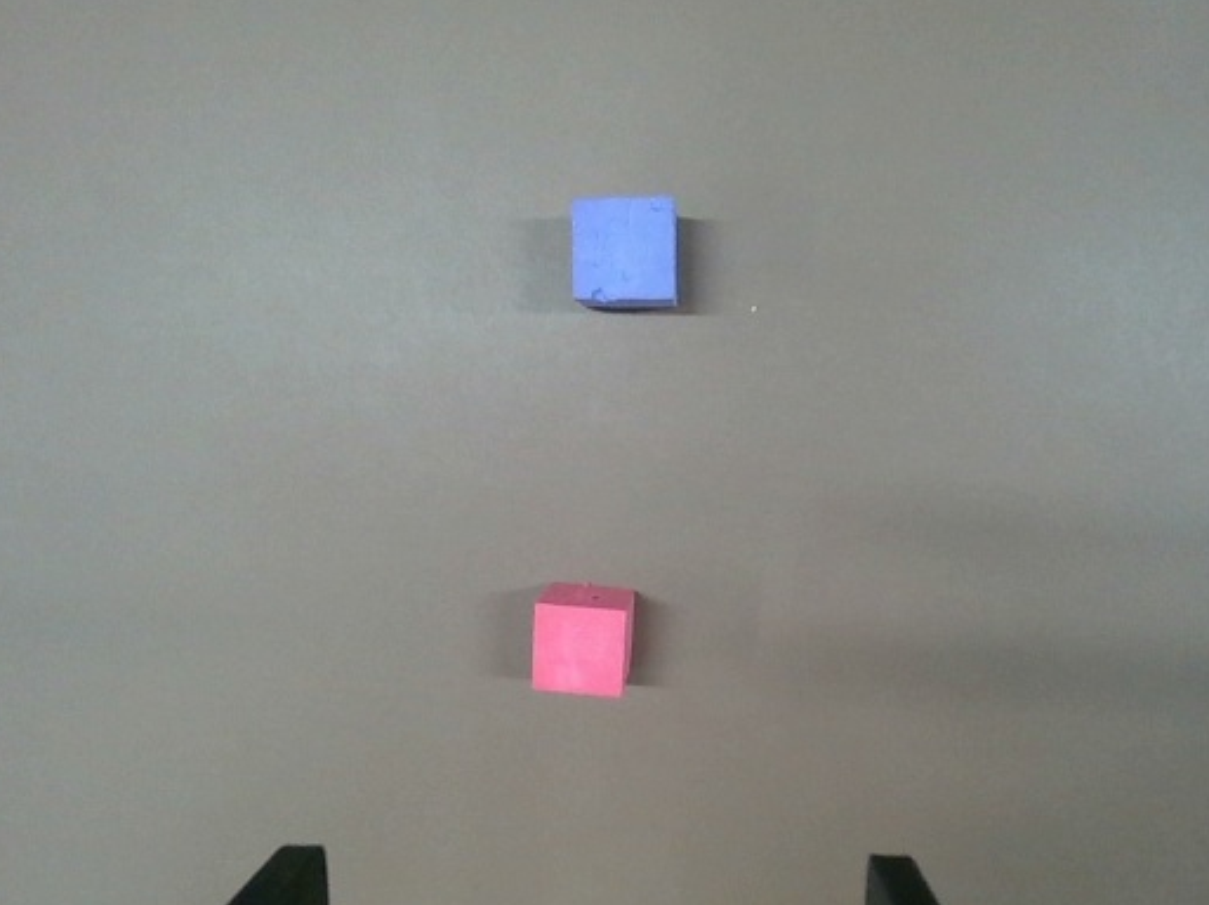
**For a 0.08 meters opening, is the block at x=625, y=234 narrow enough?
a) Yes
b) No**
a) Yes

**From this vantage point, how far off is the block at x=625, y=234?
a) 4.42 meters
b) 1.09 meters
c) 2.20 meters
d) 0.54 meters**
d) 0.54 meters

